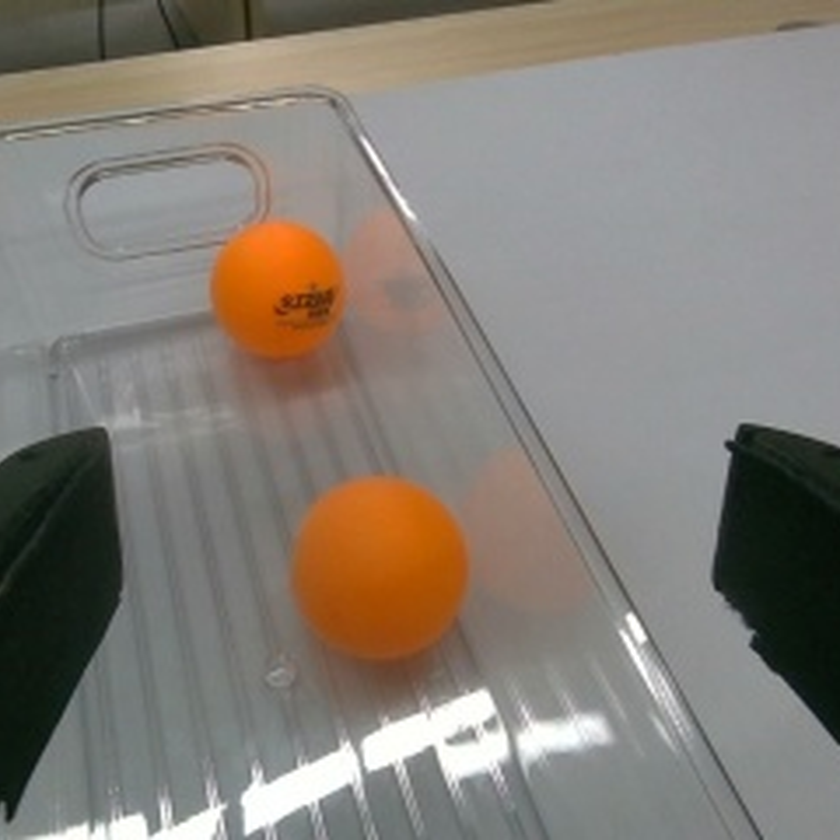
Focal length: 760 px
<question>Does the width of the orange ball at pixel [383, 547] exceed 51 millimetres?
A) No B) Yes</question>
<answer>A) No</answer>
<question>If I'm looking through this camera, how far away is the tray?
A) 362 millimetres B) 175 millimetres C) 121 millimetres D) 252 millimetres</question>
<answer>B) 175 millimetres</answer>
